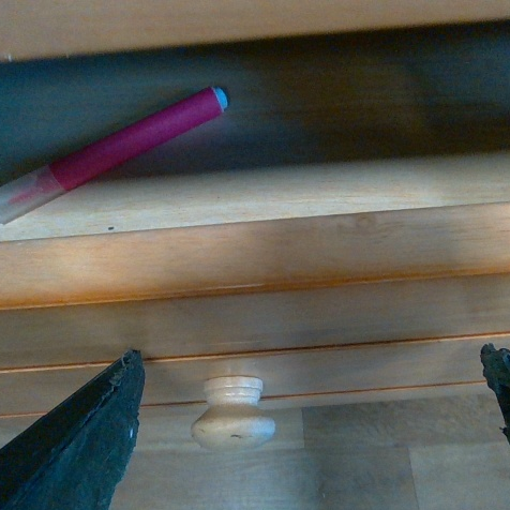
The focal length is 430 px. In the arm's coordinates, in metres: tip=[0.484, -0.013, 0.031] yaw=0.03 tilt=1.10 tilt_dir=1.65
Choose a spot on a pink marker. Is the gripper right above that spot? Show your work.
Pink marker: pixel (108, 153)
Going straight down, the gripper lands at: (308, 358)
Gap right in the picture ≈ -0.093 m
Gap up in the picture ≈ 0.118 m
Picture right, in the arm's axes = (cos(yaw), sin(yaw)) = (cos(0.03), sin(0.03)) = (1.000, 0.030)
Picture up, in the arm's axes = (-sin(yaw), cos(yaw)) = (-0.030, 1.000)
Move = gap right × picture right + gap up × picture up = -0.093 × (1.000, 0.030) + 0.118 × (-0.030, 1.000) = (-0.097, 0.115) m
Target = tip + move = (0.484, -0.013) + (-0.097, 0.115) = (0.387, 0.102) m
Length of the move = √((-0.097)² + 0.115²) = 0.150 m
Lined up (within 0.02 m)? 0.150 ≥ 0.02, so no
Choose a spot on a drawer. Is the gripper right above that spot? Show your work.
Drawer: pixel (274, 258)
Going straight down, the gripper lands at: (308, 358)
Gap right in the picture ≈ -0.005 m
Gap up in the picture ≈ 0.005 m
Picture right, in the arm's axes = (cos(yaw), sin(yaw)) = (cos(0.03), sin(0.03)) = (1.000, 0.030)
Picture up, in the arm's axes = (-sin(yaw), cos(yaw)) = (-0.030, 1.000)
Move = gap right × picture right + gap up × picture up = -0.005 × (1.000, 0.030) + 0.005 × (-0.030, 1.000) = (-0.005, 0.005) m
Target = tip + move = (0.484, -0.013) + (-0.005, 0.005) = (0.479, -0.008) m
Length of the move = √((-0.005)² + 0.005²) = 0.007 m
Lined up (within 0.02 m)? 0.007 < 0.02, so yes
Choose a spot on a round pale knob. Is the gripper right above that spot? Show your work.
Round pale knob: pixel (234, 411)
Going straight down, the gripper lands at: (308, 358)
Gap right in the picture ≈ -0.021 m
Gap up in the picture ≈ -0.007 m
Picture right, in the arm's axes = (cos(yaw), sin(yaw)) = (cos(0.03), sin(0.03)) = (1.000, 0.030)
Picture up, in the arm's axes = (-sin(yaw), cos(yaw)) = (-0.030, 1.000)
Move = gap right × picture right + gap up × picture up = -0.021 × (1.000, 0.030) + (-0.007) × (-0.030, 1.000) = (-0.021, -0.008) m
Target = tip + move = (0.484, -0.013) + (-0.021, -0.008) = (0.463, -0.021) m
Length of the move = √((-0.021)² + (-0.008)²) = 0.022 m
Lined up (within 0.02 m)? 0.022 ≥ 0.02, so no
